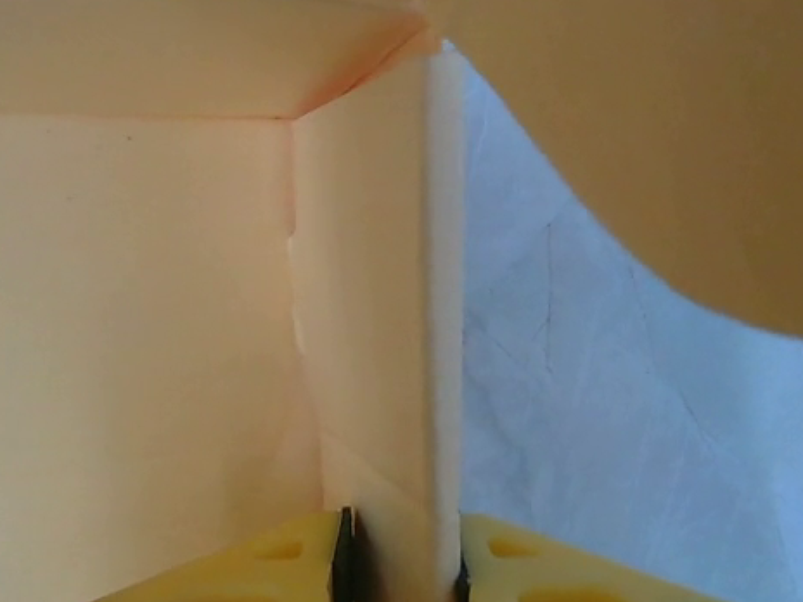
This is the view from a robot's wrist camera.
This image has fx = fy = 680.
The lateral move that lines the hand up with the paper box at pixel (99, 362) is 4.3 centimeters left.
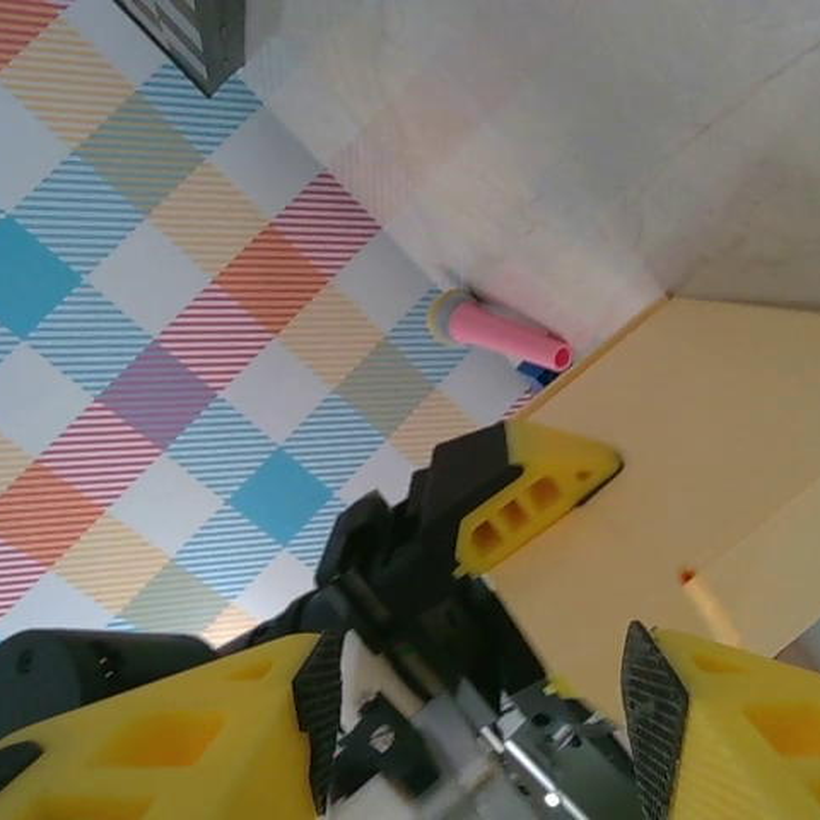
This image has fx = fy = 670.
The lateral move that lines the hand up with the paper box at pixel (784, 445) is 8.7 centimeters right.
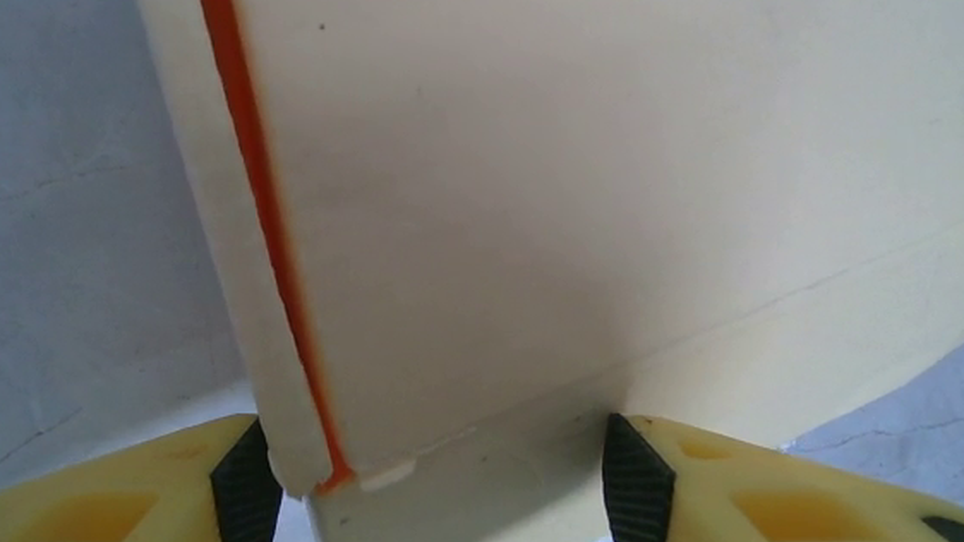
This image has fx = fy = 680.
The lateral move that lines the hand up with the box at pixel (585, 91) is 2.0 centimeters right.
